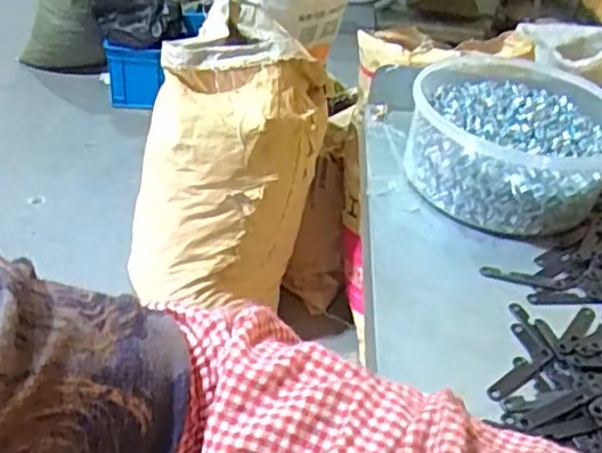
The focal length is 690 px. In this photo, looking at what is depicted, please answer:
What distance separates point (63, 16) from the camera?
2.191m

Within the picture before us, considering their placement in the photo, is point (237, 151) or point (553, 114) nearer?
point (553, 114)

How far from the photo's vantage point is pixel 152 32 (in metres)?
2.177

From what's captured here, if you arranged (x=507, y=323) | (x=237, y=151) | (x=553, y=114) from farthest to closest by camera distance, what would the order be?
(x=237, y=151), (x=553, y=114), (x=507, y=323)

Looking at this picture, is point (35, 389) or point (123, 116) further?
point (123, 116)

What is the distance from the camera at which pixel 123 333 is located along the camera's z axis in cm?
24.9

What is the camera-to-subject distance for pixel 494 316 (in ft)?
1.376

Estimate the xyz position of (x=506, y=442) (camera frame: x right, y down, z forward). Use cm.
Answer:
(7.7, 8.1, 26.6)

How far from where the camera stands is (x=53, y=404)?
0.699ft

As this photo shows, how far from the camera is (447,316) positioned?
16.39 inches

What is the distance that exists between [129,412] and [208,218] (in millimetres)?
1048

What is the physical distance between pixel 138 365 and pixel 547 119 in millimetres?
390

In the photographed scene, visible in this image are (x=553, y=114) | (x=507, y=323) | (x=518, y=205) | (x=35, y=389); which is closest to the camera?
(x=35, y=389)

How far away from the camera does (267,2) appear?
1.575 meters

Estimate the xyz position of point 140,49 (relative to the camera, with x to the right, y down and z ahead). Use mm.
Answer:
(-511, -564, 2186)

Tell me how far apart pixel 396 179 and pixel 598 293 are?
0.164m

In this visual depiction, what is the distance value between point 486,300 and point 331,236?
124.4 centimetres

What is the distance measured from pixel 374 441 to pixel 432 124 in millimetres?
303

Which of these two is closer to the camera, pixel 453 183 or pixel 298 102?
pixel 453 183

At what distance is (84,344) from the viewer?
23.1cm

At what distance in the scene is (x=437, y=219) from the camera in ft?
1.633

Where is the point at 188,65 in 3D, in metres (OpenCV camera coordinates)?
(-0.198, -0.284, 1.215)

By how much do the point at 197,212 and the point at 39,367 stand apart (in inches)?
41.76
